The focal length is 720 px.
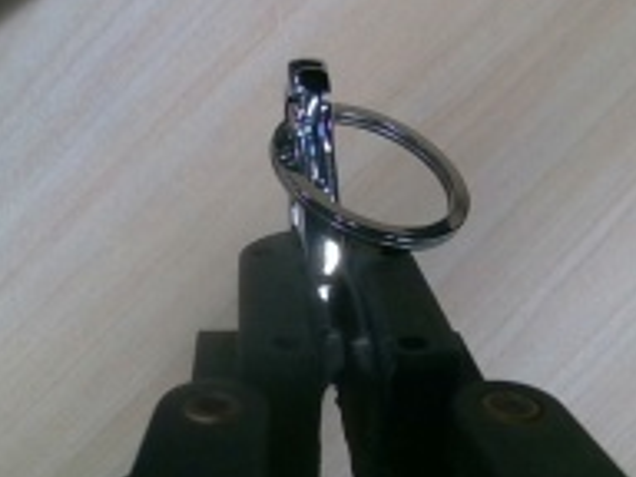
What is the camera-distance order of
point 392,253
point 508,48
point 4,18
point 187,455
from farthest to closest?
1. point 508,48
2. point 4,18
3. point 392,253
4. point 187,455

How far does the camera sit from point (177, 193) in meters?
0.189

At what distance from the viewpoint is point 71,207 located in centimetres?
18.3

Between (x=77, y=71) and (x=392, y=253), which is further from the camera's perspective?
(x=77, y=71)

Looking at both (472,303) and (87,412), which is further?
(472,303)

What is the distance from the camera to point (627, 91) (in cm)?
21.7

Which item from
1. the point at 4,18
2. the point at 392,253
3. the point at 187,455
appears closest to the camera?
the point at 187,455

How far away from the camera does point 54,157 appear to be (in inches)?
7.14

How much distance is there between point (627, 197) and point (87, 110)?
0.156m

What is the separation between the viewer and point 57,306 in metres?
0.184

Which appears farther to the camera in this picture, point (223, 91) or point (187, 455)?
point (223, 91)

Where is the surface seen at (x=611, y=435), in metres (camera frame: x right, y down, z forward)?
(0.088, 0.060, 0.224)

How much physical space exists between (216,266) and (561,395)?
4.32 inches

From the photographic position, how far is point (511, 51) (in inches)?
8.20

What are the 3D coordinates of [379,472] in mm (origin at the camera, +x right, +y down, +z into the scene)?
(7, 27, 83)

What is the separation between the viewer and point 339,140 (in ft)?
0.650

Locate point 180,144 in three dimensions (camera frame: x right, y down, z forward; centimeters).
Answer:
(-3.7, -2.5, 18.9)

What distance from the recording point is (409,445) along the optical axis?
8.2 centimetres

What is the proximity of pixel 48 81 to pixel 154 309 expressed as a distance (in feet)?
0.215

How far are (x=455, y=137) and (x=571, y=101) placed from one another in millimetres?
37

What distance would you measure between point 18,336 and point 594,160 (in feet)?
0.554

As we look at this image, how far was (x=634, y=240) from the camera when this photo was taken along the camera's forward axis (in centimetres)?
22.1

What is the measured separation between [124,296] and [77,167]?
3.6cm
